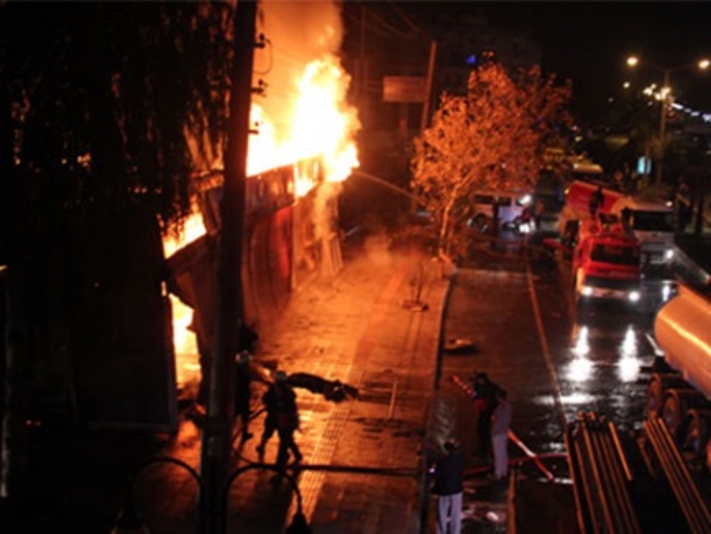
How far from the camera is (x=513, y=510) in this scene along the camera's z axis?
11.3 meters

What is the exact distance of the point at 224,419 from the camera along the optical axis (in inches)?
350

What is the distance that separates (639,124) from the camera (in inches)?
2013

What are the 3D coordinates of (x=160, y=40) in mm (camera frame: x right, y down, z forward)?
(-1956, -2273, 9086)

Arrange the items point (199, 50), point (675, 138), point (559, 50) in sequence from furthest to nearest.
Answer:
point (559, 50), point (675, 138), point (199, 50)

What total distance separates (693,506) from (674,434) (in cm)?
322

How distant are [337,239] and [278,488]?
662 inches

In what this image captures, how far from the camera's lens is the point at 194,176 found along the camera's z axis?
11.7 m

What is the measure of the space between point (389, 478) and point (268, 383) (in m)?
2.62

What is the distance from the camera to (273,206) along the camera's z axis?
1970 cm

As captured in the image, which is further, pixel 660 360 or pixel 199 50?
pixel 660 360

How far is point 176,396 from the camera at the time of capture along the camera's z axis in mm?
13900

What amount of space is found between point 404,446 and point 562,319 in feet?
35.3

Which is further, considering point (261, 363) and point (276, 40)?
point (276, 40)

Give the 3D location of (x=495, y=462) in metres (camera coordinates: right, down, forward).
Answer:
(2.04, 2.86, 13.00)

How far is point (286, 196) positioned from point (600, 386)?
8339mm

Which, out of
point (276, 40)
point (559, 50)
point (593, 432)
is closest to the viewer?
point (593, 432)

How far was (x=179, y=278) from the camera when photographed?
46.4 feet

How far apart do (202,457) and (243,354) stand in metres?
4.86

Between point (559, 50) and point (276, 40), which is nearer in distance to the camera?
point (276, 40)

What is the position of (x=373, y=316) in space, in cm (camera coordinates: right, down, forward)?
(45, 123, 2235)

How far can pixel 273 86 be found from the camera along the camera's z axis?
78.0 ft

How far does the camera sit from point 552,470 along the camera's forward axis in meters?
13.5
